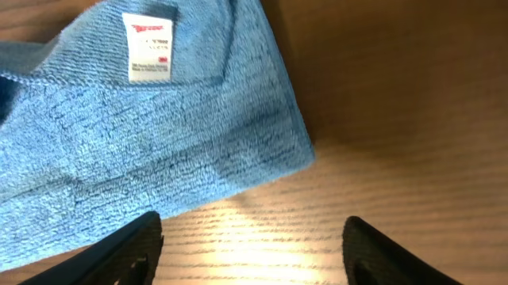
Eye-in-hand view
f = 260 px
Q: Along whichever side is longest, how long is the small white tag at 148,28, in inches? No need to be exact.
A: I'd say 1 inch.
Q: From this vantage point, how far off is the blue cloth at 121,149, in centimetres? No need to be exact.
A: Roughly 15 centimetres from the viewpoint.
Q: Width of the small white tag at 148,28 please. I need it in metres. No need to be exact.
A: About 0.02 metres across.
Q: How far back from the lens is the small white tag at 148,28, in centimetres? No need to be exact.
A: It's roughly 12 centimetres from the lens.
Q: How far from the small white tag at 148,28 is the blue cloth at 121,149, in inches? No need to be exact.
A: I'd say 3 inches.
